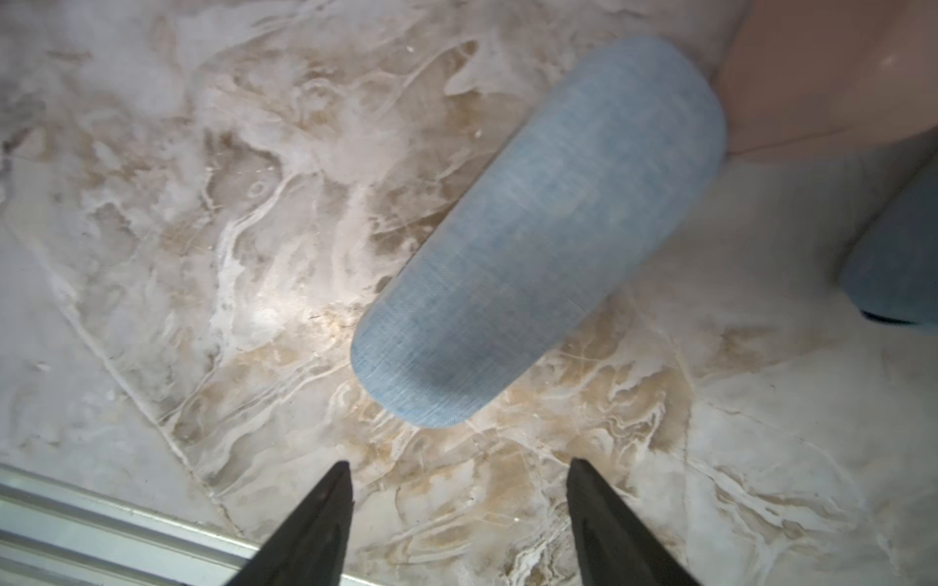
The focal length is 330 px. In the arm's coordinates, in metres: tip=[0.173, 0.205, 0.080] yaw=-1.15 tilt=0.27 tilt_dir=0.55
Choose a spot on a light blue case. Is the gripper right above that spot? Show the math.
Light blue case: at (601, 176)
Going straight down, the gripper lands at: (467, 406)
Offset right in the image ≈ 0.043 m
Offset up in the image ≈ 0.082 m
Image right, in the arm's axes = (cos(yaw), sin(yaw)) = (cos(-1.15), sin(-1.15)) = (0.408, -0.913)
Image up, in the arm's axes = (-sin(yaw), cos(yaw)) = (0.913, 0.408)
Move = offset right × image right + offset up × image up = 0.043 × (0.408, -0.913) + 0.082 × (0.913, 0.408) = (0.092, -0.006) m
Target = tip + move = (0.173, 0.205) + (0.092, -0.006) = (0.265, 0.199) m
Length of the move = √(0.092² + (-0.006)²) = 0.092 m
Lined up (within 0.02 m)? 0.092 ≥ 0.02, so no
